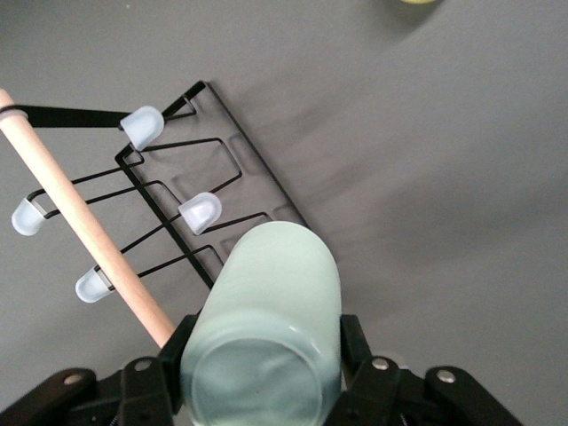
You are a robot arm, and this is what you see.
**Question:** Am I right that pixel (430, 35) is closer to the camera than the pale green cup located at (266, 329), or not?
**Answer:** No

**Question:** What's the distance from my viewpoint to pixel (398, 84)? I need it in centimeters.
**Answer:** Pixel (398, 84) sits about 31.7 cm away.

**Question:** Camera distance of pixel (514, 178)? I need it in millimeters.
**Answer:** Roughly 319 mm from the viewpoint.

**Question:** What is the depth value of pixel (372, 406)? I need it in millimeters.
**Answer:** Depth: 86 mm.

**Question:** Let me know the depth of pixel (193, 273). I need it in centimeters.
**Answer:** 39.1 cm from the camera.

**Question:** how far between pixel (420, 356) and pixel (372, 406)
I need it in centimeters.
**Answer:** Somewhere around 33.1 cm.

